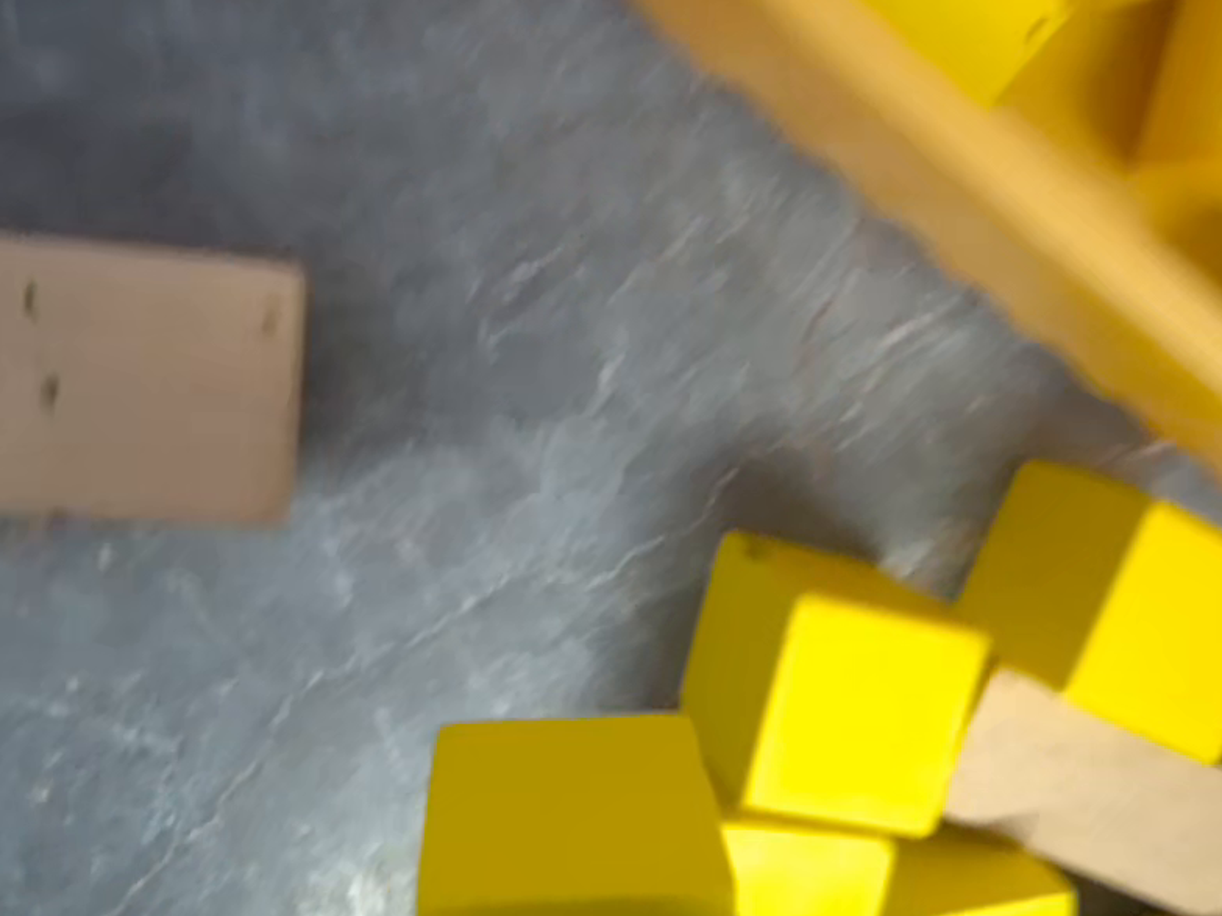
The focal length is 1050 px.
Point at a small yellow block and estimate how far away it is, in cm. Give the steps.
Position in the image: (1138, 609)
Opposite edges: (1078, 705), (1172, 506)
Apparent size = √((1172 − 1078)² + (705 − 506)²) = 220 px
True size ≈ 3.0 cm
Distance from the camera = focal length × true size ÷ apparent size = 1050 × 3.0 ÷ 220 = 14.3 cm
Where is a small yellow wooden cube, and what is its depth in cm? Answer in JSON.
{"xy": [576, 894], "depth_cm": 7.7}
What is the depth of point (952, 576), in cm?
17.9
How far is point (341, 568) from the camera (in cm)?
15.7
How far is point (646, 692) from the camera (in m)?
0.17
